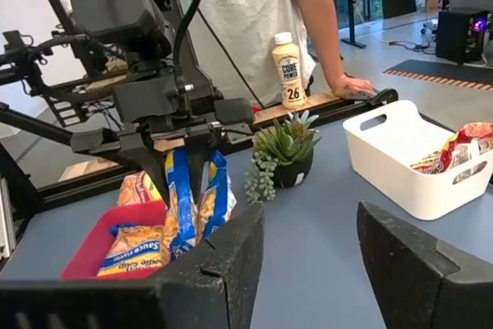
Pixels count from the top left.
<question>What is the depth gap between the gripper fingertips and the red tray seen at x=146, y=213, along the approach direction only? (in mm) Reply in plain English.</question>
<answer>The forward offset of the red tray seen at x=146, y=213 from the gripper's fingertips along the tool axis is 284 mm.</answer>
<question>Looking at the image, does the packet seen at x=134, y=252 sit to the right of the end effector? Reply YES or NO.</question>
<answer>NO</answer>
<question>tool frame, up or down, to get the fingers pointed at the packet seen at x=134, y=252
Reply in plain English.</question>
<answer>For pointing at the packet seen at x=134, y=252, the required vertical shift in the tool frame is down.</answer>
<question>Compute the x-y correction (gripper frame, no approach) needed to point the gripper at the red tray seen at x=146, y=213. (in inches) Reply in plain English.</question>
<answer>Aligning the claw with the red tray seen at x=146, y=213 in the end effector's frame takes 8.4 in left and 6.3 in down.</answer>
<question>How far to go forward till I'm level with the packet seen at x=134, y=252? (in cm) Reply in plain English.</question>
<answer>The forward distance from the fingertips along the gripper's pointing direction to the packet seen at x=134, y=252 is 22.9 cm.</answer>
